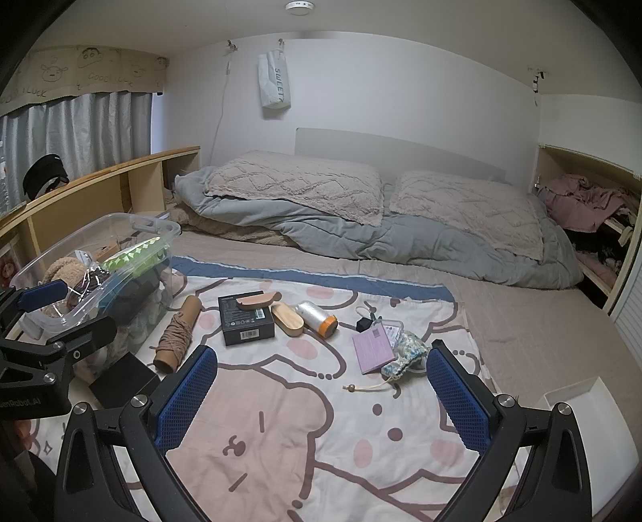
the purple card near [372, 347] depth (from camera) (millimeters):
442
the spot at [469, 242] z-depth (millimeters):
776
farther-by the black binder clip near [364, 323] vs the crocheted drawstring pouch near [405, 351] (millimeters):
102
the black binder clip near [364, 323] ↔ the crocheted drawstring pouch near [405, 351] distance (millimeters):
121
